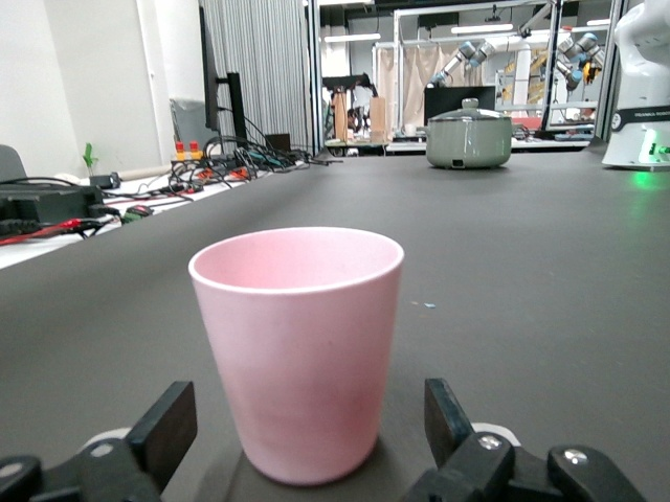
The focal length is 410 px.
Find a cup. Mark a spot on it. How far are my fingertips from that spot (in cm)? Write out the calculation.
Where the fingertips would meet: at (312, 408), depth: about 16.4 cm
Cup: at (298, 350), depth: about 12.2 cm
Ahead = object depth - fingertip depth = 12.2 - 16.4 = -4.2 cm
Right of the fingertips: about -0.2 cm
Down from the fingertips: about -3.4 cm
Straight-line distance = sqrt(ahead^2 + right^2 + down^2) = sqrt((-4.2)^2 + (-0.2)^2 + (-3.4)^2) = 5.4 cm
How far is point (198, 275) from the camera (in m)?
0.130
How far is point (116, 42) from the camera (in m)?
2.466
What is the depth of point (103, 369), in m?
0.226
